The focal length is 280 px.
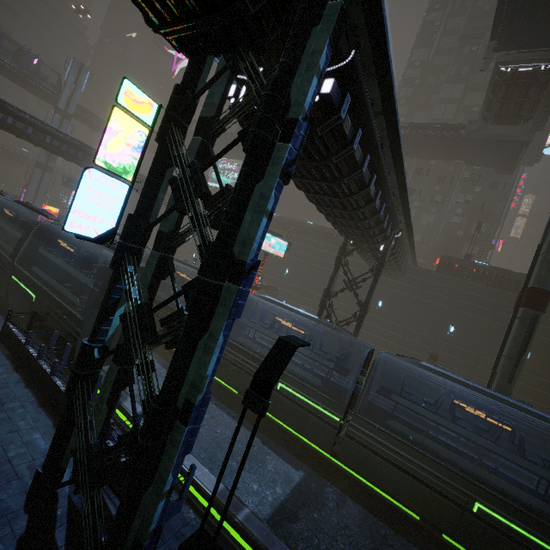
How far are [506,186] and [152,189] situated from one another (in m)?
43.9

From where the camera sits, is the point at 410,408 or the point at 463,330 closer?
the point at 410,408

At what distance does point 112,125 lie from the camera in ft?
17.3

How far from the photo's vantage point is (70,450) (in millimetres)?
6383

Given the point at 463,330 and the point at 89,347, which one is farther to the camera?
the point at 463,330

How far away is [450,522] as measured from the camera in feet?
32.3

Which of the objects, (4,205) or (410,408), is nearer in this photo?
(410,408)

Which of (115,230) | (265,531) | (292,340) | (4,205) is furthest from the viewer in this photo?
(4,205)

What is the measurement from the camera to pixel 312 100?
18.4 feet

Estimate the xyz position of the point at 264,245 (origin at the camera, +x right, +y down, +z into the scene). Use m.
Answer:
(-0.84, -2.31, 21.44)

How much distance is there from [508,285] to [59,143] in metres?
43.1

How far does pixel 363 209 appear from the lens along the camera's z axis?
37.5ft

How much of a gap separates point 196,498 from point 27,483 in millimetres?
4501

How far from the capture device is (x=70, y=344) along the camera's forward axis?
11062 mm

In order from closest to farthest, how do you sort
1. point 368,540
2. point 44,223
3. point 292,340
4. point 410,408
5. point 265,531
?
1. point 292,340
2. point 265,531
3. point 368,540
4. point 410,408
5. point 44,223

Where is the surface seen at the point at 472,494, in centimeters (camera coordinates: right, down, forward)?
(688, 766, 959)

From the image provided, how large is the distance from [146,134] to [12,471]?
27.7ft

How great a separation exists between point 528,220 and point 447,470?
88.4 meters

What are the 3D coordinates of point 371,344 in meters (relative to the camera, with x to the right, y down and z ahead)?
(10.00, 7.16, 28.45)

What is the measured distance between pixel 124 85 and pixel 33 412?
31.4 feet

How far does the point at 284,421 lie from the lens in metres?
13.5

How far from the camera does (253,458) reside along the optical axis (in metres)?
11.6

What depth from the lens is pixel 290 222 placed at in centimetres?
3619
